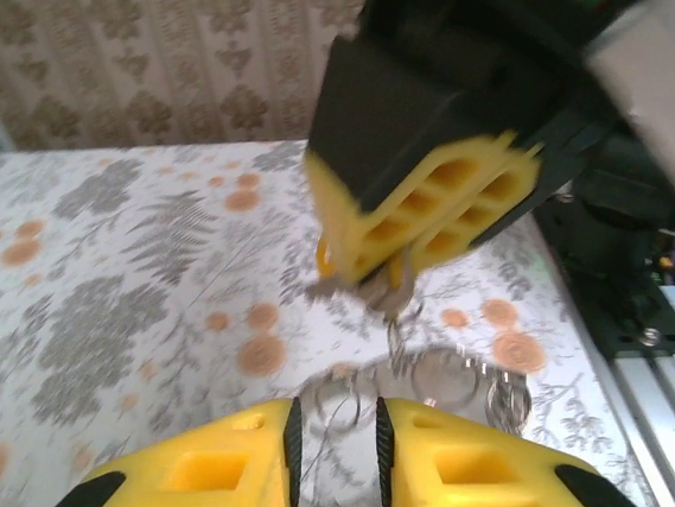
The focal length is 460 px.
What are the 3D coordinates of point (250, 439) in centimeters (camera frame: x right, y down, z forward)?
(-1.4, 3.0, 7.3)

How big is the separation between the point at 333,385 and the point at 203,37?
479mm

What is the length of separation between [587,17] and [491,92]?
22 millimetres

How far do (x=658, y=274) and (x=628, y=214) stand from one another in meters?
0.106

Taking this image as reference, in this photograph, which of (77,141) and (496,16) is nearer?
(496,16)

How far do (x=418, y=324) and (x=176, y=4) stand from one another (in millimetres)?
487

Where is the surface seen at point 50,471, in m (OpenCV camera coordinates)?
(-0.196, 0.149, 0.310)

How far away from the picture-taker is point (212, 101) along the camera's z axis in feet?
2.131

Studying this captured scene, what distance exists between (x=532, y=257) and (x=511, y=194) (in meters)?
0.344

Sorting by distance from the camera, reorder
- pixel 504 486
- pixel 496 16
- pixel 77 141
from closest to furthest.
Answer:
pixel 504 486 → pixel 496 16 → pixel 77 141

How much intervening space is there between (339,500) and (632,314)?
0.269 meters

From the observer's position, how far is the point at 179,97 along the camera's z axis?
64.7 centimetres

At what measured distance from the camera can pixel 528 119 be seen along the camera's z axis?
10.5cm

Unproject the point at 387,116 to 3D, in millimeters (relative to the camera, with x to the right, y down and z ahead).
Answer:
(11, -31, 105)

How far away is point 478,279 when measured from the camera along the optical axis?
1.382 feet

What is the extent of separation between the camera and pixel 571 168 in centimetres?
12.1

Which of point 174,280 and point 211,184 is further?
point 211,184

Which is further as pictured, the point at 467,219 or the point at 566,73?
the point at 467,219

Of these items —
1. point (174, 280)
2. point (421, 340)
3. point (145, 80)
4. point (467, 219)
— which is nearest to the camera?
point (467, 219)

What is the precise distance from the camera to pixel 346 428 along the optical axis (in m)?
0.324

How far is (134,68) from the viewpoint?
2.029ft

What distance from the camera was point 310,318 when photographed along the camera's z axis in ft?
1.305

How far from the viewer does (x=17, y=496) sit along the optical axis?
299 millimetres
